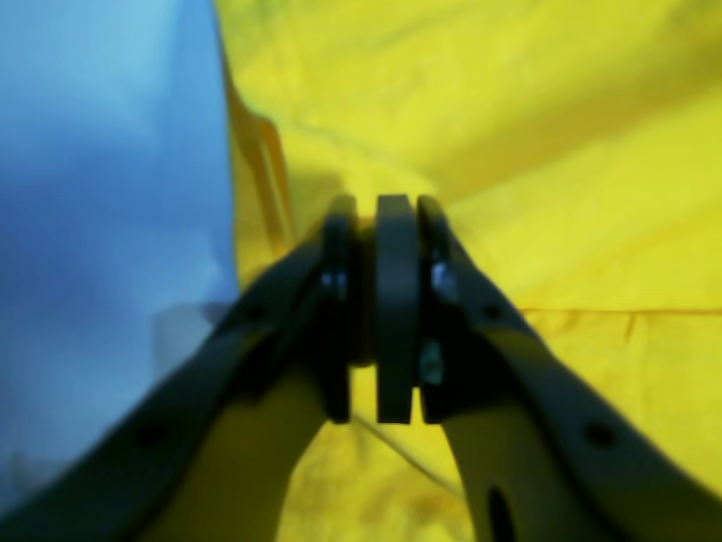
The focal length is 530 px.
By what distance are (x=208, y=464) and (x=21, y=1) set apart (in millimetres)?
194

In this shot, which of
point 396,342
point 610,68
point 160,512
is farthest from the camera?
point 610,68

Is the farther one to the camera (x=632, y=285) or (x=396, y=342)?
(x=632, y=285)

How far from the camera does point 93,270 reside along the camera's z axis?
19.4 centimetres

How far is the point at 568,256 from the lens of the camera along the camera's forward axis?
17.3 cm

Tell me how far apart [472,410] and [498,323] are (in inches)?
0.63

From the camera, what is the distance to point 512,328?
8.3cm

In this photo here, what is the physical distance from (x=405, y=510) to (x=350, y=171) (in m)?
0.12

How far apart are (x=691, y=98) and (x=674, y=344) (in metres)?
0.08

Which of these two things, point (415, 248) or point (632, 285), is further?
point (632, 285)

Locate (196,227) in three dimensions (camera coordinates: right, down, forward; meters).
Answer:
(-0.057, -0.015, 0.185)

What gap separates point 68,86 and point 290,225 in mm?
92

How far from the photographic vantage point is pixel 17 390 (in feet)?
0.68

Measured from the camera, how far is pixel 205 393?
7.0cm

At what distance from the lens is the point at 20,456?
211 mm

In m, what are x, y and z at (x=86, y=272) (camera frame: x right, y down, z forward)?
(-0.099, 0.000, 0.194)

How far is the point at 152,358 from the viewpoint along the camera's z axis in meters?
0.20

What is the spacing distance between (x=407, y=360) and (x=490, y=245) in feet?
0.29

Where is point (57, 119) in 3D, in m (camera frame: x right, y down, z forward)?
(-0.106, -0.053, 0.187)

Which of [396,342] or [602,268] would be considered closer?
[396,342]

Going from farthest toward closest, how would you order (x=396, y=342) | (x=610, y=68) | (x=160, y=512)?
1. (x=610, y=68)
2. (x=396, y=342)
3. (x=160, y=512)

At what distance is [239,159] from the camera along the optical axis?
0.18 m

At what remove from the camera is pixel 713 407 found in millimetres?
180
